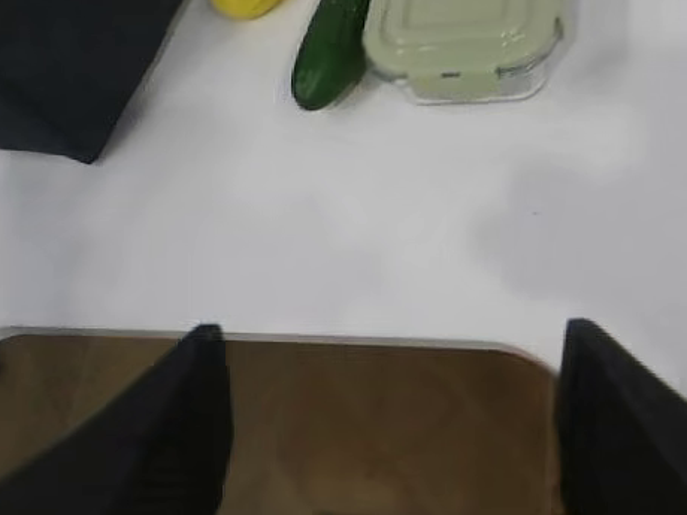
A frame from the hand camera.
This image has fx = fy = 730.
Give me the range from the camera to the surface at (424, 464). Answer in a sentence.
The estimated depth of the surface at (424, 464) from the camera is 43.8 inches.
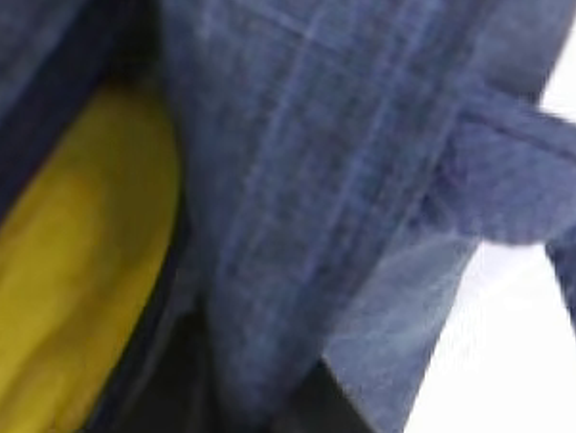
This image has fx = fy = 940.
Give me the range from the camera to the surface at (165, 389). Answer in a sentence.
The estimated depth of the surface at (165, 389) from the camera is 3.8 inches.
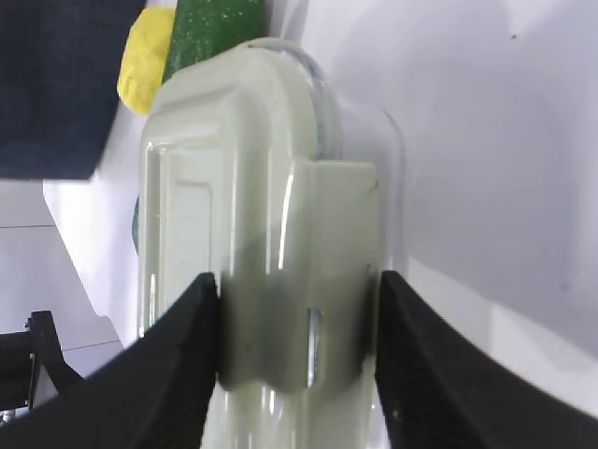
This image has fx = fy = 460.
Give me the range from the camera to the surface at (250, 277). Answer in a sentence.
The estimated depth of the surface at (250, 277) from the camera is 4.0 inches.
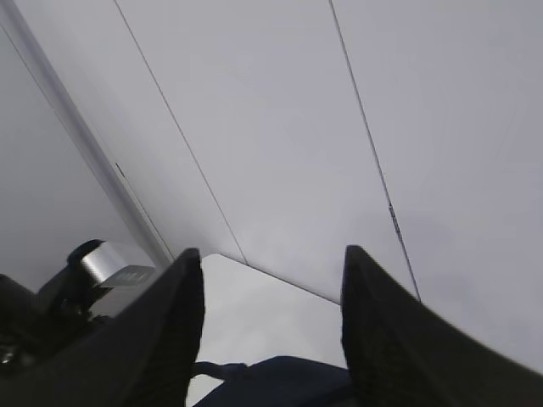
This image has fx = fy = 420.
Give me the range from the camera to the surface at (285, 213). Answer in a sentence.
The estimated depth of the surface at (285, 213) from the camera is 23.5 inches.
